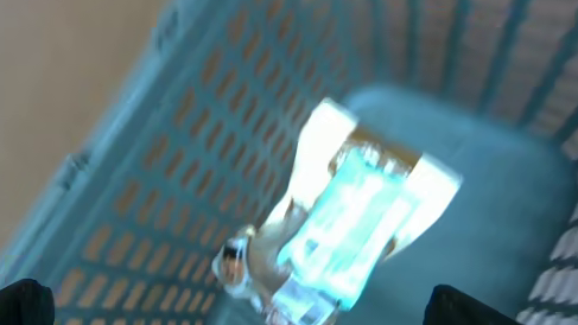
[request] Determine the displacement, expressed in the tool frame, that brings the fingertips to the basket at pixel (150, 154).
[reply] 0.055 m to the left; 0.035 m down; 0.164 m forward
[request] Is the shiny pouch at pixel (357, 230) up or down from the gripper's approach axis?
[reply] Down
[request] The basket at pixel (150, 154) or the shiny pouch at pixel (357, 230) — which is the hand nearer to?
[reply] The basket
